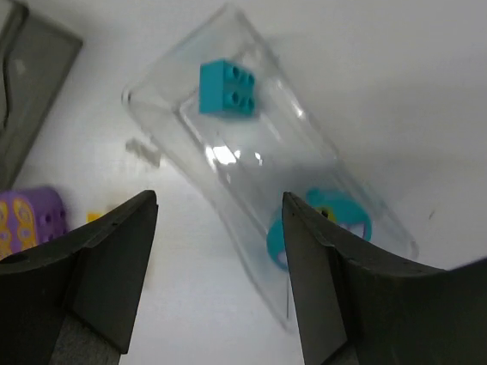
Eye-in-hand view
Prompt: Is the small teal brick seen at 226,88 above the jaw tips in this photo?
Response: yes

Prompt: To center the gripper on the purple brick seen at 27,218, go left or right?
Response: left

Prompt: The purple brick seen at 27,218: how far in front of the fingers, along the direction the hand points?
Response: 36 mm

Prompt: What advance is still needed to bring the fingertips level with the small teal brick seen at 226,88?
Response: 82 mm

